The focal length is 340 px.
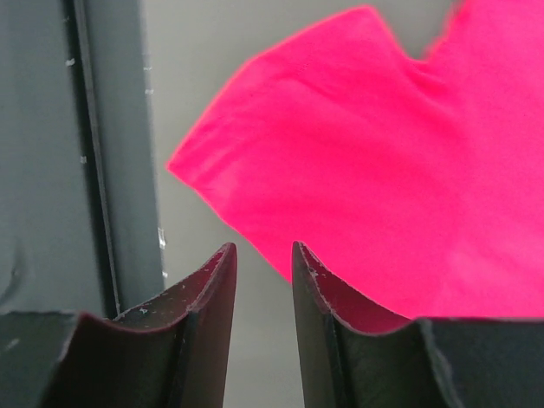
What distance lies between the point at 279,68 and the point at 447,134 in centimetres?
10.6

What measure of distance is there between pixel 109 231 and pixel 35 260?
0.154 feet

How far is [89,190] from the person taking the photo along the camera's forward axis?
20.3 cm

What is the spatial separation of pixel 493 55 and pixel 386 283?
150 mm

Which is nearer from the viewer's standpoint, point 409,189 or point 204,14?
point 204,14

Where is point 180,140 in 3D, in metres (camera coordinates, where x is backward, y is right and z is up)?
(-0.198, -0.053, 0.037)

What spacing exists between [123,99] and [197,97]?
0.04 m

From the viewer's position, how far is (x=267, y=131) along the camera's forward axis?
0.20 m

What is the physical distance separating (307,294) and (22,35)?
201mm

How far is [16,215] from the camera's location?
0.20 m

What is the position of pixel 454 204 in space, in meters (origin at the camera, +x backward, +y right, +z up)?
(-0.212, 0.115, 0.000)

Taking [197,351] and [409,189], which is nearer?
[197,351]

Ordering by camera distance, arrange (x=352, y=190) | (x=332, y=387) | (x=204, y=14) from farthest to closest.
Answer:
(x=352, y=190) → (x=204, y=14) → (x=332, y=387)

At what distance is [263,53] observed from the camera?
0.19 meters

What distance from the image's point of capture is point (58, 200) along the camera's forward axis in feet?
0.66

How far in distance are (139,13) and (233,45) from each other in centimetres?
5.3

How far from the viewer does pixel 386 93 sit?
0.19 metres

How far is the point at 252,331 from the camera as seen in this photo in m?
0.23

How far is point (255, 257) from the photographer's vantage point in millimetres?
217

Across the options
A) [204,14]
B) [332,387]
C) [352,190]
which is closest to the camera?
[332,387]

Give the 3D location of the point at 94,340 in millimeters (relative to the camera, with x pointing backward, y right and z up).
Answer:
(-34, -18, -14)

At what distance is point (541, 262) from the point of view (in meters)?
0.22
